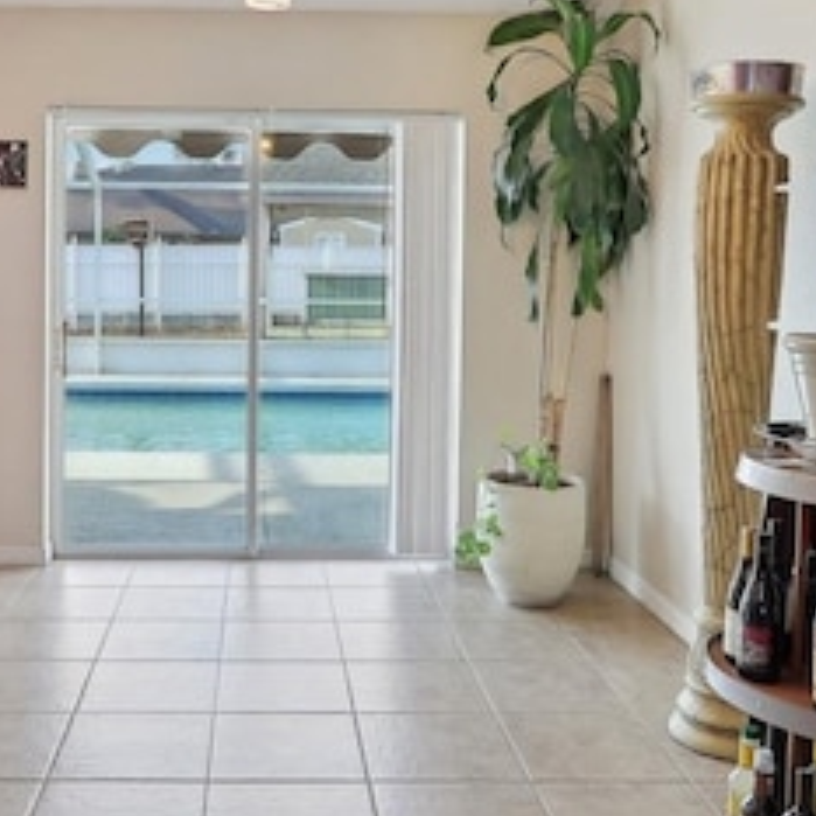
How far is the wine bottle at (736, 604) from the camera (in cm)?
213.8
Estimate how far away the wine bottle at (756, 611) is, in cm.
204.7
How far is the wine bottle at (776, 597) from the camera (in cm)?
212.3
